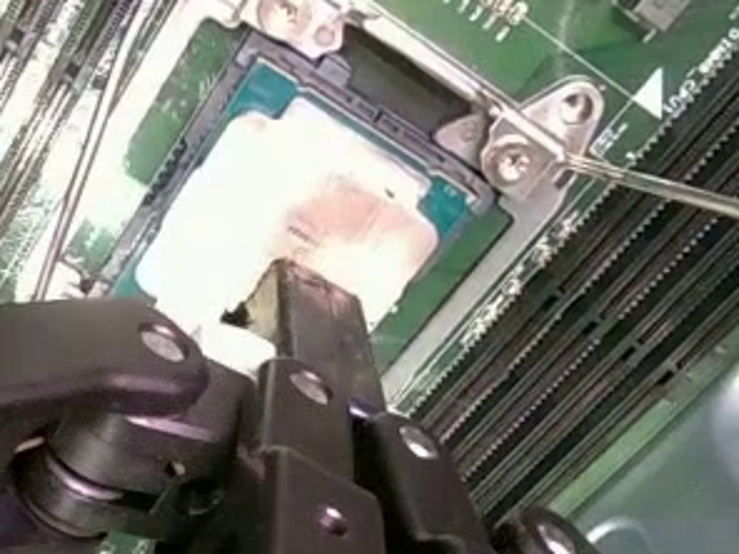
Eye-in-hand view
<question>Which of the two, the spot at (136, 33) or the spot at (508, 378), is further from the camera?</question>
<answer>the spot at (508, 378)</answer>
<question>Which of the two, the spot at (545, 530) or the spot at (453, 106), is further from the camera?</question>
<answer>the spot at (453, 106)</answer>
<question>Which of the two, the spot at (338, 225) or the spot at (178, 363), is further from the camera?</question>
<answer>the spot at (338, 225)</answer>
<question>how far away is the spot at (248, 36) from the camera in this shot
Report lengths in millimeters.</question>
<answer>164 mm</answer>
